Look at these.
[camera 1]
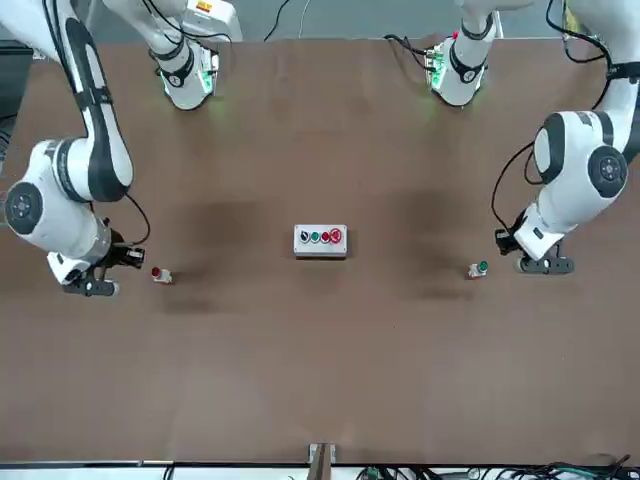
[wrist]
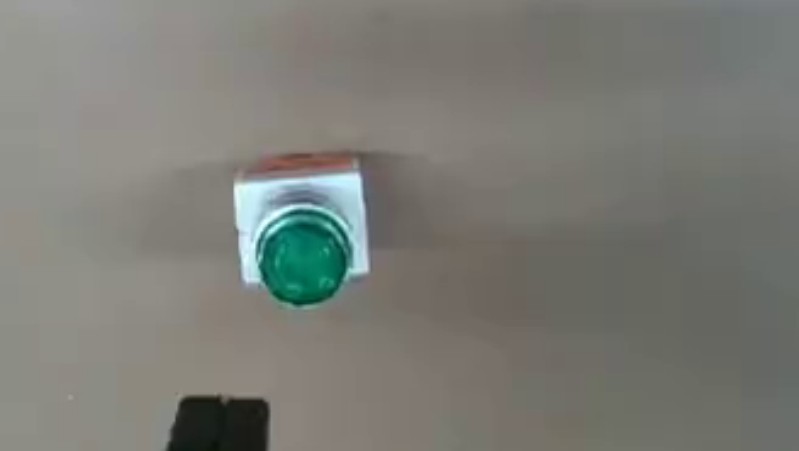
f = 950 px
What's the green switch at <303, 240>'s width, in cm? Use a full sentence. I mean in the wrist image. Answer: A grasp on the green switch at <303, 240> requires a jaw opening of about 2 cm.
